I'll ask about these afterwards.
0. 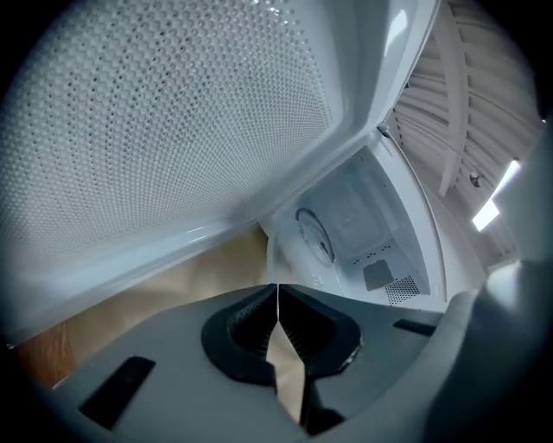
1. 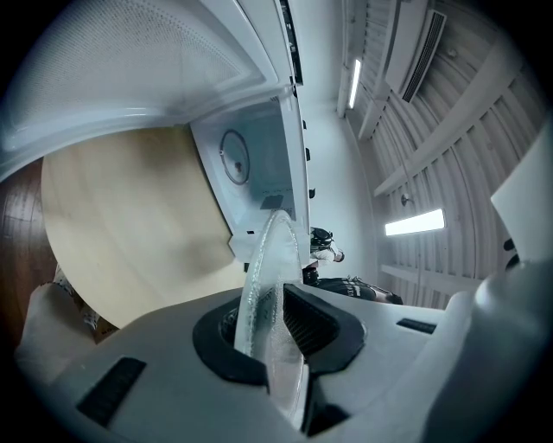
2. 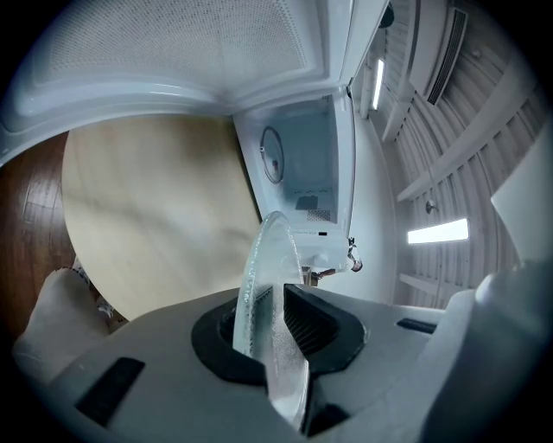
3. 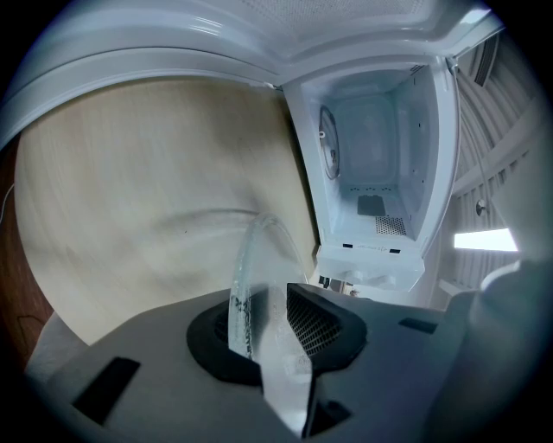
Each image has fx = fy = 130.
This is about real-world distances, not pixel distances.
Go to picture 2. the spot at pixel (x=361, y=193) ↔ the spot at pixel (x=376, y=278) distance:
191.7 cm
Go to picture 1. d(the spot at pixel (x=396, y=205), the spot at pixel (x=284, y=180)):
312.1 cm
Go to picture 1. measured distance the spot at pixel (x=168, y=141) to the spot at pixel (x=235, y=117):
20.8 cm
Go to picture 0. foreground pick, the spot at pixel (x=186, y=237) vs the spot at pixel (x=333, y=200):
the spot at pixel (x=186, y=237)
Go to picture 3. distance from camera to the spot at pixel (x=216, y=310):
6.2 cm
